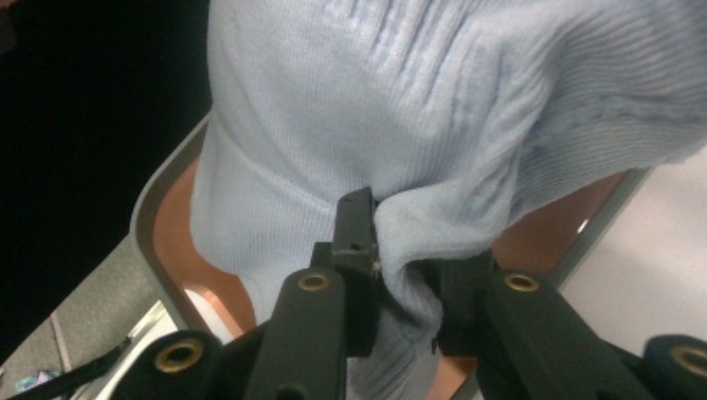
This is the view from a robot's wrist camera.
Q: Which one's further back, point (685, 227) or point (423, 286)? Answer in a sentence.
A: Point (685, 227) is more distant.
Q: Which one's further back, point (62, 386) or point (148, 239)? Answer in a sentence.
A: Point (62, 386) is more distant.
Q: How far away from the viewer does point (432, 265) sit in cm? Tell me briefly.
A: Depth: 8 cm.
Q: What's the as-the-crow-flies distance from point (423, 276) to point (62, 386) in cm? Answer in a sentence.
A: That's roughly 131 cm.
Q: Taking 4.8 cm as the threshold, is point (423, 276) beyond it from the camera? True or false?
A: true
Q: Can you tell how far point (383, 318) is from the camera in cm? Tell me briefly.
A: Roughly 8 cm.
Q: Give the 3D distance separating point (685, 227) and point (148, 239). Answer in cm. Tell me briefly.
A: Looks like 27 cm.
